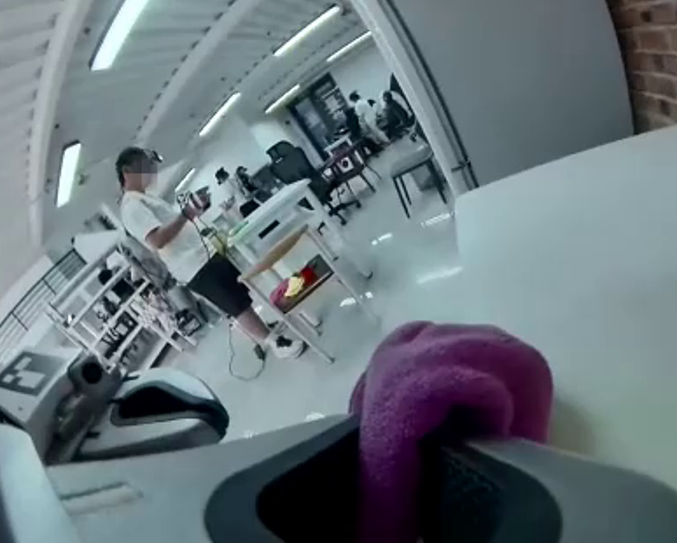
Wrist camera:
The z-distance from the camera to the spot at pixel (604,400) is 3.8 in.
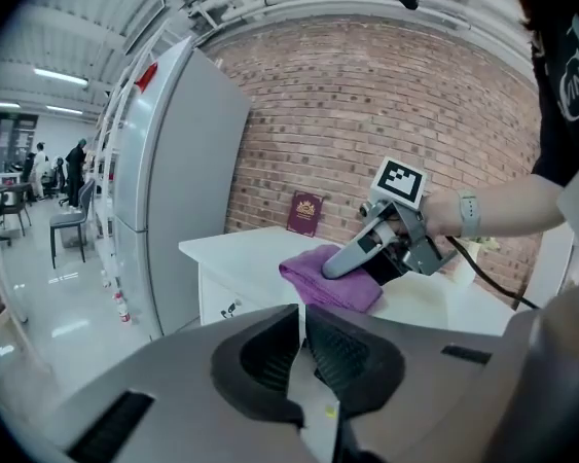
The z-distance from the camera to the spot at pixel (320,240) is 31.2 in.
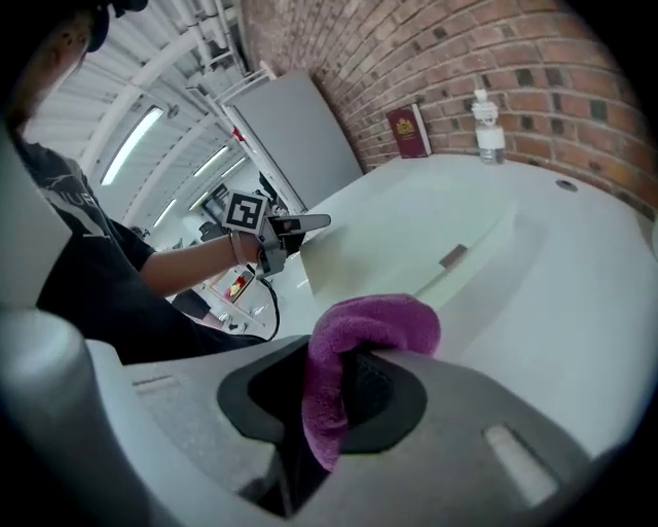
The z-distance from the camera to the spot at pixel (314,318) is 48.0 in.
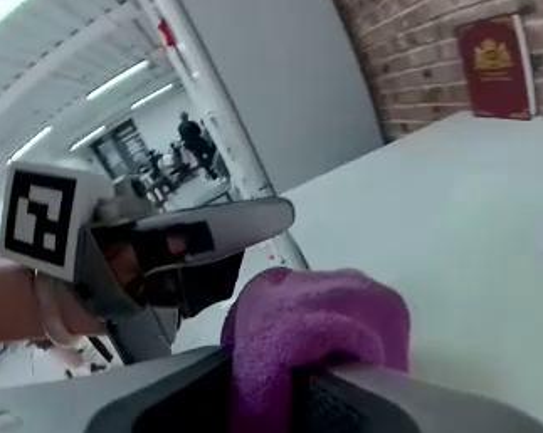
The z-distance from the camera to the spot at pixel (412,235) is 11.5 in.
